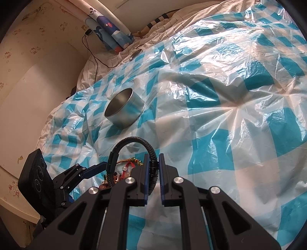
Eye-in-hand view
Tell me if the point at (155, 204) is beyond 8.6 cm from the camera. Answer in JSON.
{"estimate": true}
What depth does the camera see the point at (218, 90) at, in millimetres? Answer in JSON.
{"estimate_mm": 167}
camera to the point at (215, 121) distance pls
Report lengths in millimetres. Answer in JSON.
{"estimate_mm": 152}
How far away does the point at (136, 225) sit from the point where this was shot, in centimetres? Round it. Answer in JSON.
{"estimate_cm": 12}
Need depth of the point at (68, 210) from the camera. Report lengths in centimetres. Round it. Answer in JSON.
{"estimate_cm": 4}
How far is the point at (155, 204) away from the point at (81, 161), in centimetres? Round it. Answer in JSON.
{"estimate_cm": 29}
